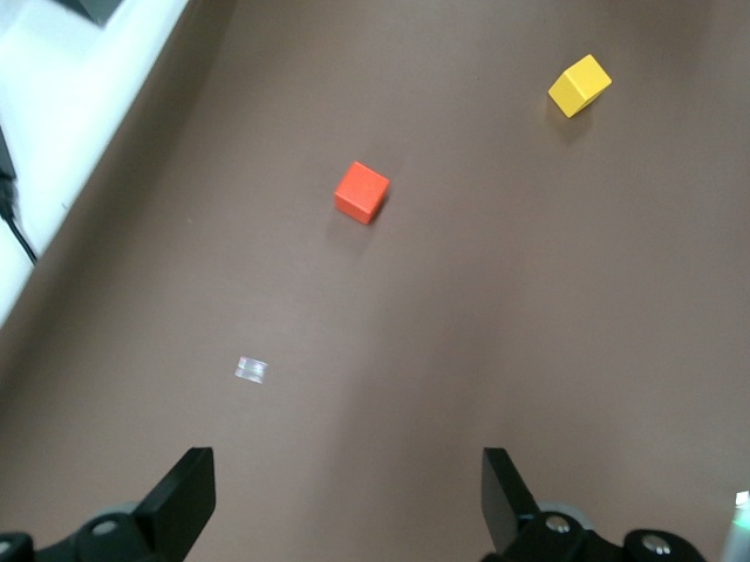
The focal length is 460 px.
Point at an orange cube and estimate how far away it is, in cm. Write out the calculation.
Location: (360, 192)
Edge pixels: (348, 215), (373, 171)
Size in pixels = sqrt((373 - 348)^2 + (215 - 171)^2) = 51 px
Real size ≈ 6.1 cm
Depth = focal length * real size / size in pixels = 460 * 6.1 / 51 = 55.0 cm
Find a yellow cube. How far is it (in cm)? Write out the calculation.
Location: (581, 86)
Edge pixels: (566, 70), (591, 101)
Size in pixels = sqrt((591 - 566)^2 + (101 - 70)^2) = 40 px
Real size ≈ 5.2 cm
Depth = focal length * real size / size in pixels = 460 * 5.2 / 40 = 59.8 cm
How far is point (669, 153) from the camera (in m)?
0.64
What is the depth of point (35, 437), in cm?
50.2
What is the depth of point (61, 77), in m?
0.56
